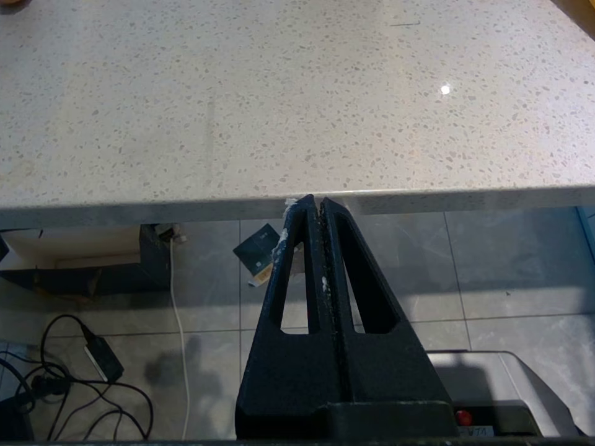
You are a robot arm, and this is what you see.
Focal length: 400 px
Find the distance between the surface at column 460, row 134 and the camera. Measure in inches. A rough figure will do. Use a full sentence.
The surface at column 460, row 134 appears at a camera distance of 12 in.
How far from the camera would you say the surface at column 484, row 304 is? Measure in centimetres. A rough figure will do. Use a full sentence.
The surface at column 484, row 304 has a depth from the camera of 112 cm.
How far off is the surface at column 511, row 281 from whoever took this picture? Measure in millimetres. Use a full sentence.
From the viewpoint of this photo, the surface at column 511, row 281 is 1143 mm away.
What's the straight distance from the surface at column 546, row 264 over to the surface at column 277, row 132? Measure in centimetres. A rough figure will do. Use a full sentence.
In the real scene, the surface at column 546, row 264 and the surface at column 277, row 132 are separated by 115 cm, point to point.
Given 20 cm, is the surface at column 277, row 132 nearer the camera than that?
No.
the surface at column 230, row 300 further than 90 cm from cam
Yes.
